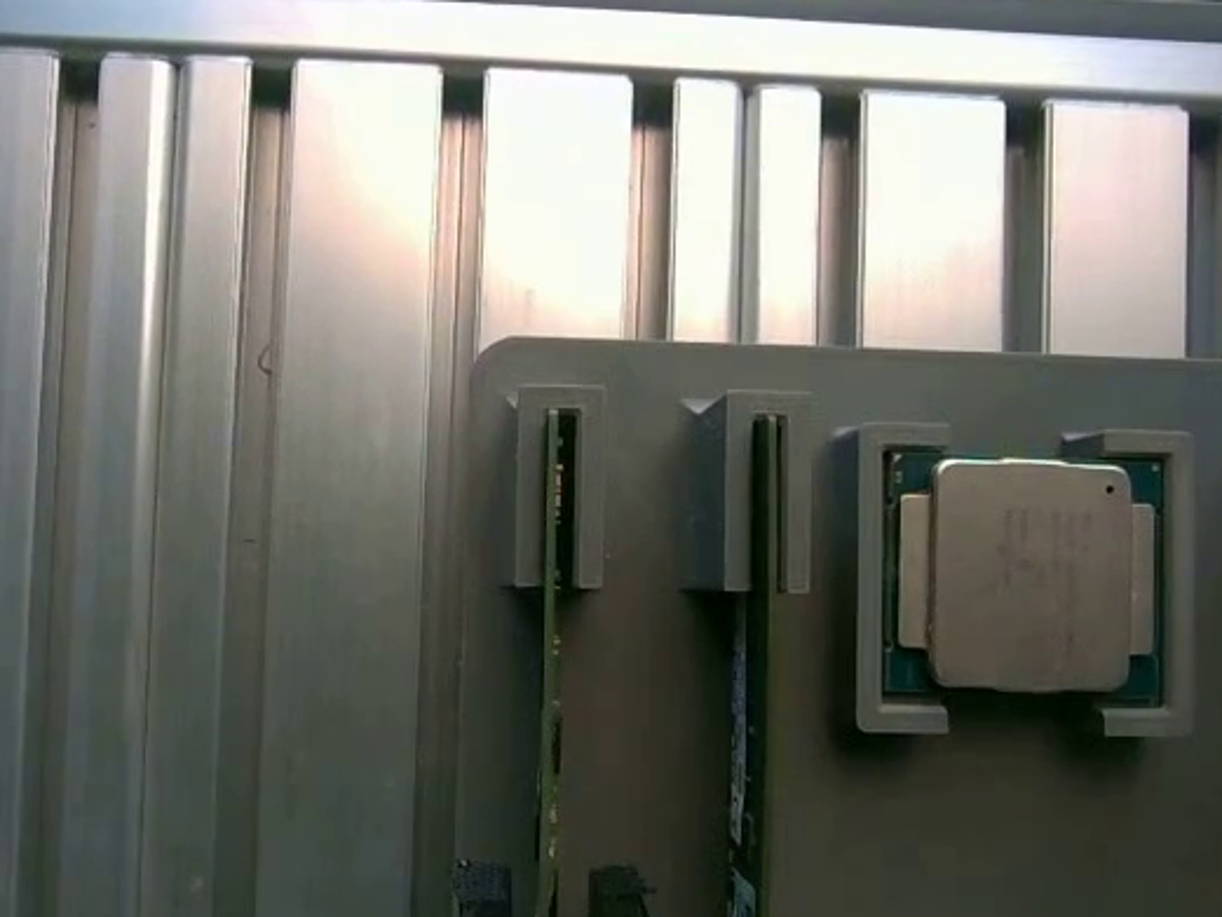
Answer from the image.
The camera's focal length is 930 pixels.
<question>With the gripper opened to 7 cm, will the silver processor chip located at (1035, 575) fit between the fingers?</question>
<answer>yes</answer>
<question>Using depth, how far is the gray holder located at (648, 754) from the ram located at (552, 613) (cm)?</question>
<answer>4.3 cm</answer>
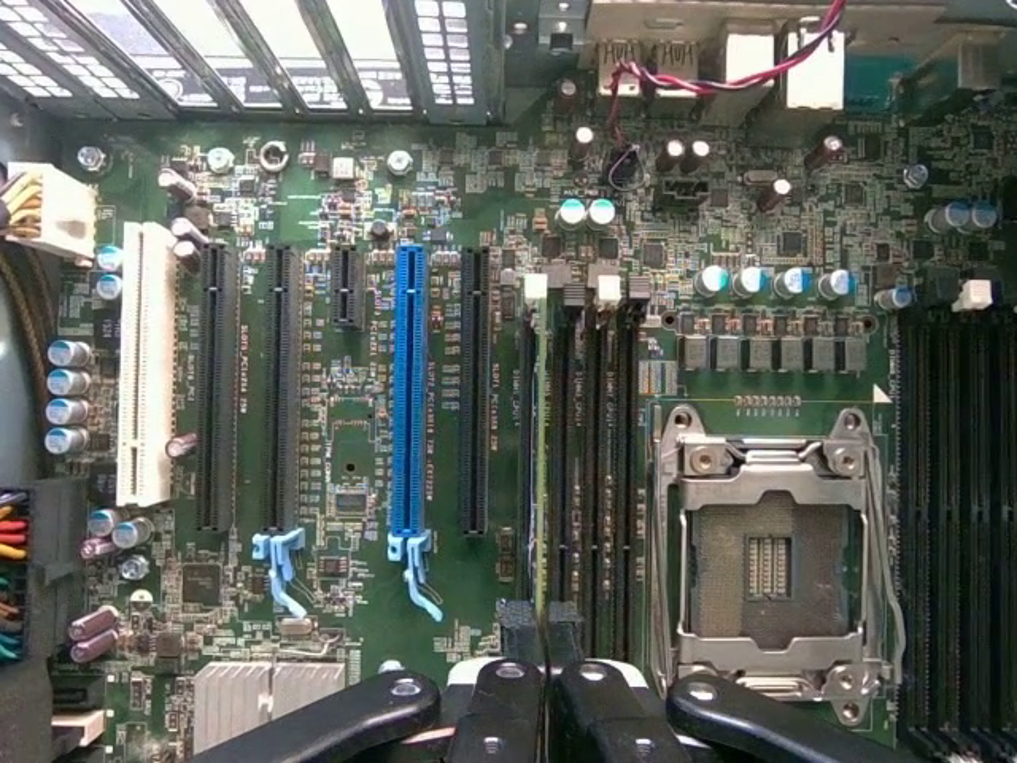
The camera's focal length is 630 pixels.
<question>With the gripper opened to 6 cm, will the empty processor socket located at (769, 555) fit between the fingers?</question>
<answer>yes</answer>
<question>Using depth, how far is the empty processor socket located at (769, 555) from the motherboard located at (348, 463) (cm)?</question>
<answer>14.0 cm</answer>
